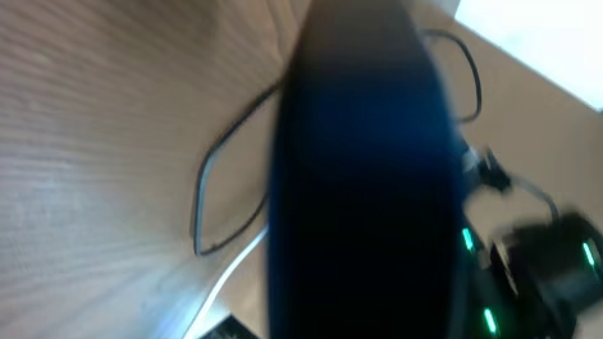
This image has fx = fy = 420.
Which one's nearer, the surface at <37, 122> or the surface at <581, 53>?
The surface at <37, 122>

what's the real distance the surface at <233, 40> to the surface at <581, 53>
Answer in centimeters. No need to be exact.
71 centimetres

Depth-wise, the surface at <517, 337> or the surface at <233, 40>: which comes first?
The surface at <233, 40>

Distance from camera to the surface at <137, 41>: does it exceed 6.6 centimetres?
Yes

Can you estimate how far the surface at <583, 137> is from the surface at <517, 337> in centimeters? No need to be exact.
68 centimetres

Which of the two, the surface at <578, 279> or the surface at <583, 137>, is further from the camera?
The surface at <583, 137>

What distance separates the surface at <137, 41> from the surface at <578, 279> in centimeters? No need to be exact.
30 centimetres

